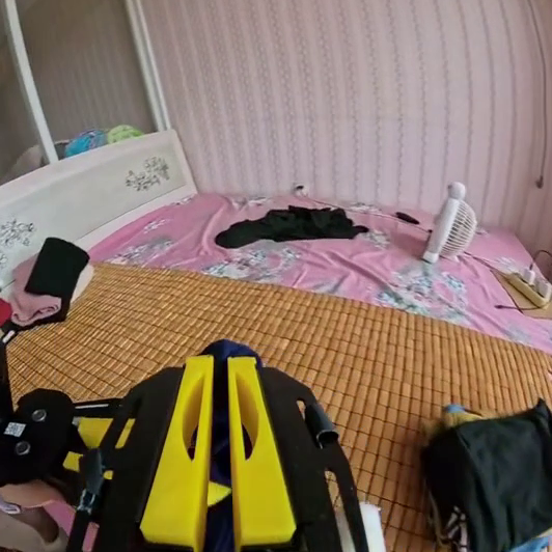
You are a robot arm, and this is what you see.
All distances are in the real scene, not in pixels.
The vector from the spot at (118, 298) to the spot at (276, 193) has a length of 140.0 cm.
The vector from the spot at (78, 282) to the spot at (407, 516) has a length of 138.9 cm.
The vector from the spot at (14, 207) to the spot at (337, 319) has a length of 157.6 cm.
Measured from the camera, the spot at (337, 319) is 86.7 cm away.
